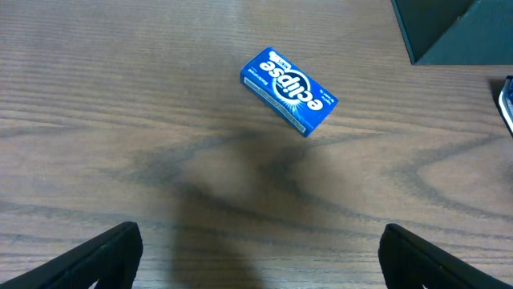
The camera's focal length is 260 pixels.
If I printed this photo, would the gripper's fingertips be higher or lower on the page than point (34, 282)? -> In the photo, the gripper's fingertips appear higher than point (34, 282).
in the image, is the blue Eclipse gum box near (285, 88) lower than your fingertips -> No.
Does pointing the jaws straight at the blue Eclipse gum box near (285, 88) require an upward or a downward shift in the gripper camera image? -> The gripper should go up.
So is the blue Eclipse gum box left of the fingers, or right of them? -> Confirmed: right.
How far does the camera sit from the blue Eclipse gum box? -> That's 20.9 centimeters.
